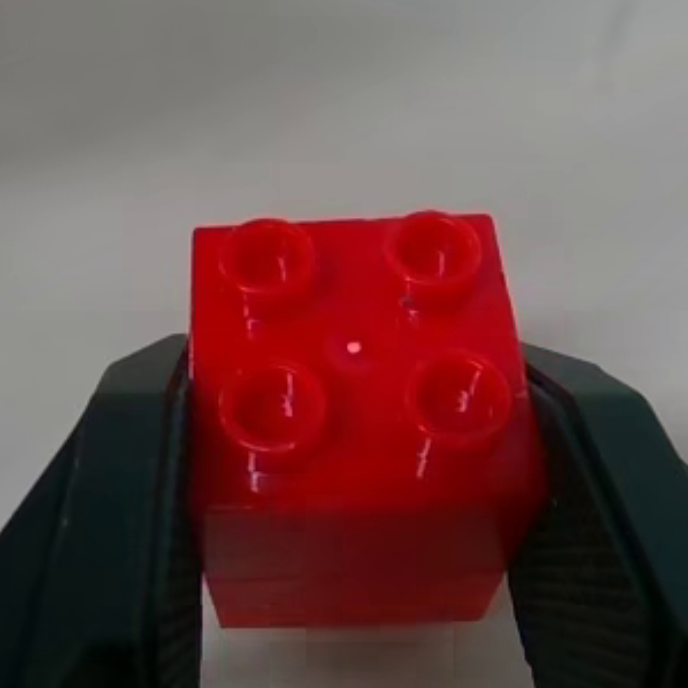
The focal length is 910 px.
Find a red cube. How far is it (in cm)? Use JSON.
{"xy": [353, 413], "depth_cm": 7.7}
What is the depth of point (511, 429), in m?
0.076
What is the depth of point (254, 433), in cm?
7.5
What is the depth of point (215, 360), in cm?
8.1
